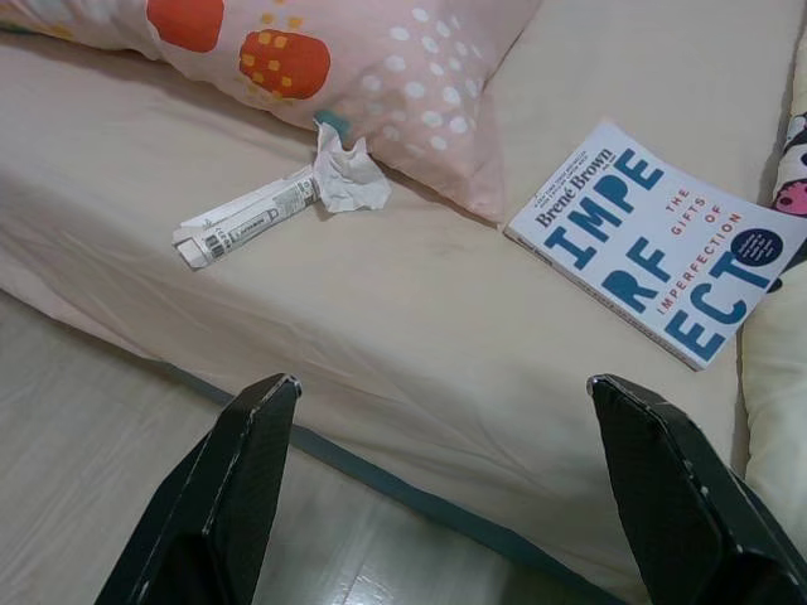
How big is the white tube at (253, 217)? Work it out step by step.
Actual span ≈ 12.7 cm
Opposite edges: (179, 252), (317, 187)
Span in pixels = √((317 - 179)² + (252 - 187)²) = 153 px
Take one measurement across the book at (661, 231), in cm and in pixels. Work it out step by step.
Actual span ≈ 20.2 cm
Opposite edges: (565, 162), (759, 301)
Span in pixels = √((759 - 565)² + (301 - 162)²) = 239 px
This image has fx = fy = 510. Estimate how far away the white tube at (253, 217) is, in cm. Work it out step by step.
Depth = focal length × actual span / span in pixels = 510 × 12.7 / 153 = 42.3 cm
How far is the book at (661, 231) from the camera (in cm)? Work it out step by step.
Depth = focal length × actual span / span in pixels = 510 × 20.2 / 239 = 43.1 cm
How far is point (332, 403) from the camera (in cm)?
44.4
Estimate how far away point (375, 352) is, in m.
0.39
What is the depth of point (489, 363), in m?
0.40
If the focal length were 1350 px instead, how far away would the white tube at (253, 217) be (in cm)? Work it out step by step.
Depth = focal length × actual span / span in pixels = 1350 × 12.7 / 153 = 112.1 cm
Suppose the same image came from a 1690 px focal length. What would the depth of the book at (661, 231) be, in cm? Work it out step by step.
Depth = focal length × actual span / span in pixels = 1690 × 20.2 / 239 = 142.8 cm
